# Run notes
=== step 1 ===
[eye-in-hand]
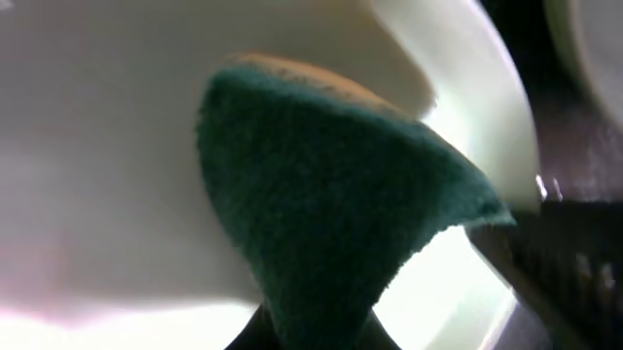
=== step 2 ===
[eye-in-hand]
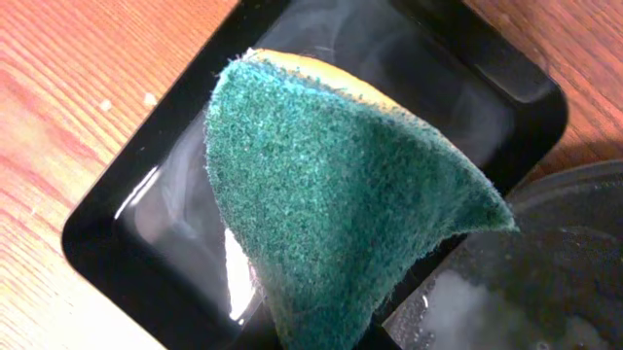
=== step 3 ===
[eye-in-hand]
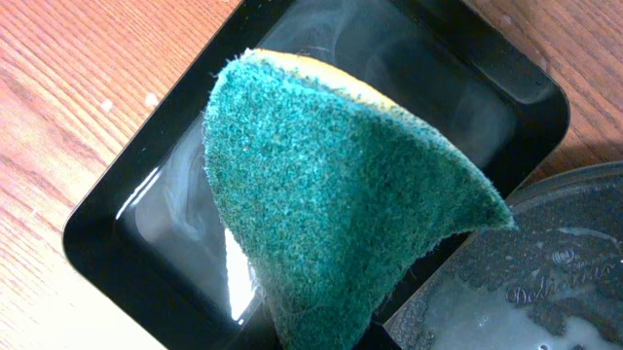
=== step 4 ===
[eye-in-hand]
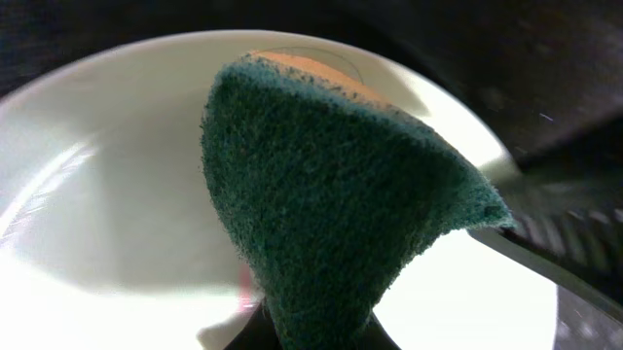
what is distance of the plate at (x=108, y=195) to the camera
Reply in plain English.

I'd estimate 9.7 cm.

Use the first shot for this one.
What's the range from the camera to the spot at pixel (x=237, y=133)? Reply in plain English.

Roughly 7.3 cm from the viewpoint.

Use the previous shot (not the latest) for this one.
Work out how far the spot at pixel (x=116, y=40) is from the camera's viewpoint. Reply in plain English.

The camera is 22.5 cm from the spot at pixel (x=116, y=40).

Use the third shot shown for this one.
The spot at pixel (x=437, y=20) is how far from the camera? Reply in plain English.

That's 20.1 cm.

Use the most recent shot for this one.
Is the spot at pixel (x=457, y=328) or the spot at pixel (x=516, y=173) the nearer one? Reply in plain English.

The closer one is the spot at pixel (x=516, y=173).

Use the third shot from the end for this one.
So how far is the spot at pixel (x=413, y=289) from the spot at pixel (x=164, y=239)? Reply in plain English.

Roughly 17.5 cm.

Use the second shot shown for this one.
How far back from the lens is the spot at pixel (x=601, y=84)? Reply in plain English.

Approximately 20.8 cm.

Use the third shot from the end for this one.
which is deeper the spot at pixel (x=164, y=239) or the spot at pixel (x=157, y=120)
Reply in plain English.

My answer is the spot at pixel (x=164, y=239).

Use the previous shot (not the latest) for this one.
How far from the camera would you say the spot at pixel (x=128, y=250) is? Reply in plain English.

I'd say 22.8 cm.

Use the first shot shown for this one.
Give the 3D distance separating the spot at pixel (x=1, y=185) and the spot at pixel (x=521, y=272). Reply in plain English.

roughly 12.9 cm

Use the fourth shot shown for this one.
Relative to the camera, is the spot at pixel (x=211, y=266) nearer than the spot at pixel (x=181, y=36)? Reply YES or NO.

NO

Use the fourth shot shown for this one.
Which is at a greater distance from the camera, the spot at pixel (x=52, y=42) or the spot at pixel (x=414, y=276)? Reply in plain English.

It would be the spot at pixel (x=414, y=276).

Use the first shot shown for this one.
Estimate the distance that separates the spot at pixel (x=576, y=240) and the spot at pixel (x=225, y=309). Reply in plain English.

approx 9.9 cm

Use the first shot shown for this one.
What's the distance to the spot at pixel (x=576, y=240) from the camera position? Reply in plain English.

7.7 cm.

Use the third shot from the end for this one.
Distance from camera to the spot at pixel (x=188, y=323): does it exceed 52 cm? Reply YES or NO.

NO

